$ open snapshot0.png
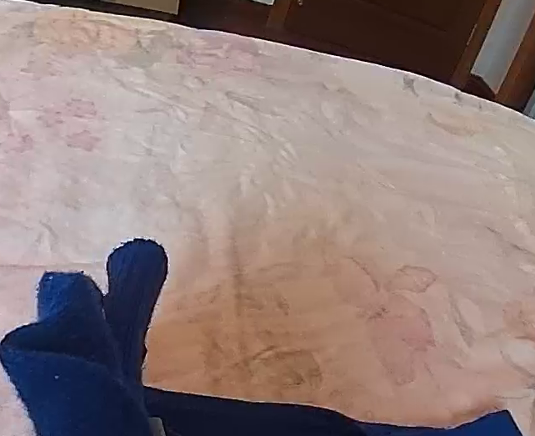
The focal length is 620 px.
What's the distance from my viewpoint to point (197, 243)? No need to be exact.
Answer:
14 inches
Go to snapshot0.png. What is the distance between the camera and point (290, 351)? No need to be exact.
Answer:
13 inches
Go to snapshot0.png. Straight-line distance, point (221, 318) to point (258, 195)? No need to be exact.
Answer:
5 inches
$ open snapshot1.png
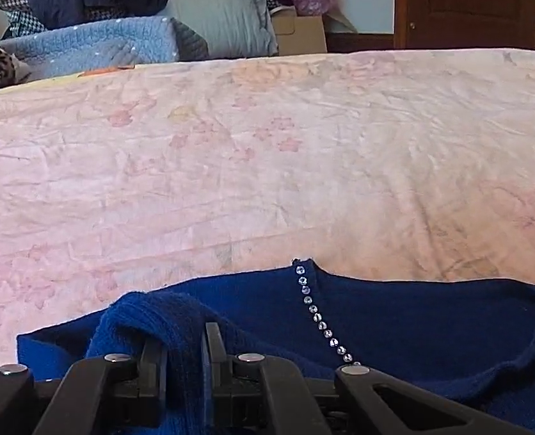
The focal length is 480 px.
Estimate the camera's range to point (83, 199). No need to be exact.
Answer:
15 inches
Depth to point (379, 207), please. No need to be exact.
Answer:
14 inches
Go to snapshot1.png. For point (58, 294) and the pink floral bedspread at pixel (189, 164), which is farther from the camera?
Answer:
the pink floral bedspread at pixel (189, 164)
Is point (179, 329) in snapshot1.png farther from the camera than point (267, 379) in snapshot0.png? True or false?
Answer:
false
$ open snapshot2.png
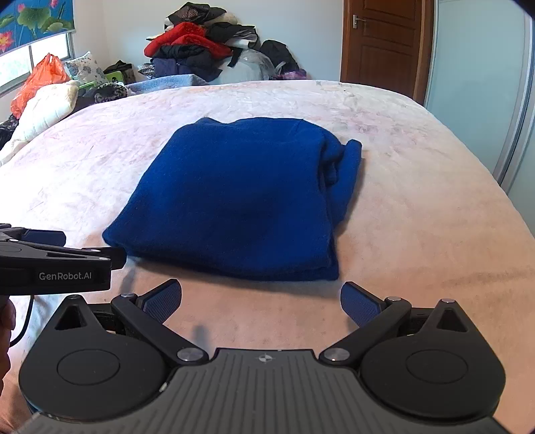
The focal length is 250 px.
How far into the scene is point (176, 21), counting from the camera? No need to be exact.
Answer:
57 inches
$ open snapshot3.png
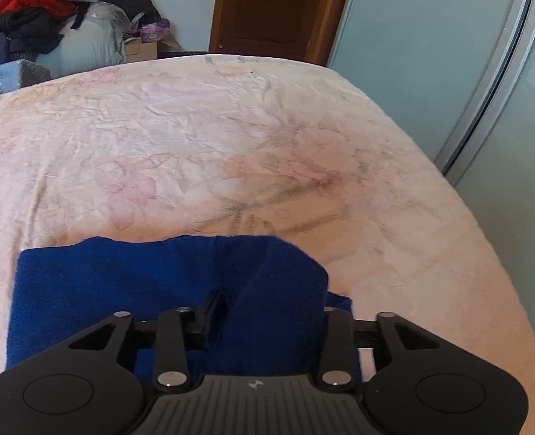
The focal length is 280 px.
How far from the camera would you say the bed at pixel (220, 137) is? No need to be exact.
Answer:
13 inches
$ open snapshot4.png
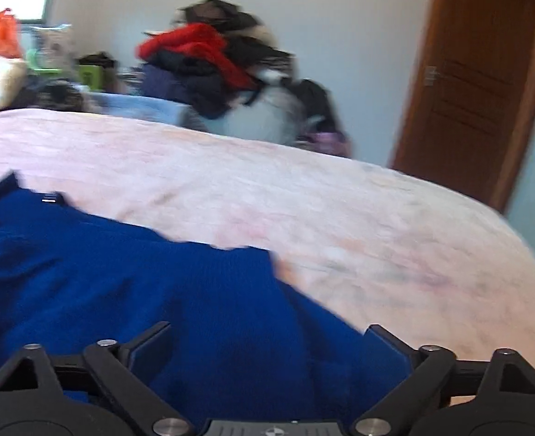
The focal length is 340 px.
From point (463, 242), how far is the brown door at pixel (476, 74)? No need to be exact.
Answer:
83 inches
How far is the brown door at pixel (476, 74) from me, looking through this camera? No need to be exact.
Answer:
74 inches
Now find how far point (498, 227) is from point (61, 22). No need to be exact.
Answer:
122 inches
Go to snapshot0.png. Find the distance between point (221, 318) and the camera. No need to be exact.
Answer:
13 inches
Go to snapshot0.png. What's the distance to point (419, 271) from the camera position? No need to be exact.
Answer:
16 inches
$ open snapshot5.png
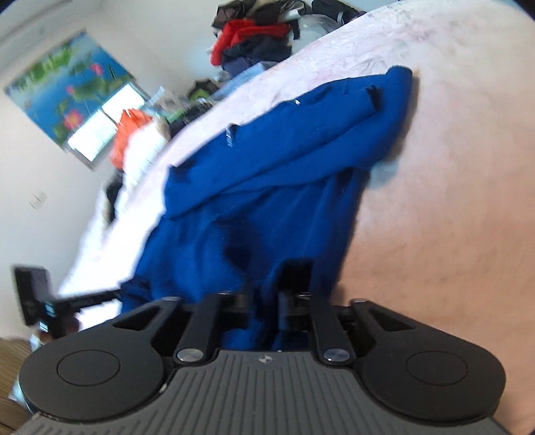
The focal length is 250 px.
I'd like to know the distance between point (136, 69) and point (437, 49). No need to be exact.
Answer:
127 inches
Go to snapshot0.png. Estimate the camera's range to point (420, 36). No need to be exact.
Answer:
98 inches
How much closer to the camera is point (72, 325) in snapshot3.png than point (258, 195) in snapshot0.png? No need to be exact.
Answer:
11 inches
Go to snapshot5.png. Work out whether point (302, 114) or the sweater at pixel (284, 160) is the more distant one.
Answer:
point (302, 114)
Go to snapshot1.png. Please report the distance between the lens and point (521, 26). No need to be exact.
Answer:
85 inches
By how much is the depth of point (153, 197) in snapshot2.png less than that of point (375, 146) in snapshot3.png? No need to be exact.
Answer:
6 inches
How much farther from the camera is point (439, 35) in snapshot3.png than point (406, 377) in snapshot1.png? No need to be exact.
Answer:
13 inches
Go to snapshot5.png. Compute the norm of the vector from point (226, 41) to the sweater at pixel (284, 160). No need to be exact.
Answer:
75 inches
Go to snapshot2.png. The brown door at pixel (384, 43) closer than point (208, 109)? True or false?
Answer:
false
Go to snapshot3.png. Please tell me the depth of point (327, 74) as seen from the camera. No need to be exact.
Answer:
22 inches
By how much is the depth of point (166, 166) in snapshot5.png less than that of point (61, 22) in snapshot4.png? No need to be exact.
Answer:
51 inches
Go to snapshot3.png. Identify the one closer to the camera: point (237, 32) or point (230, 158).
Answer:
point (230, 158)
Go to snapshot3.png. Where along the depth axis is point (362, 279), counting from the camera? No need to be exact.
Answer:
9 inches
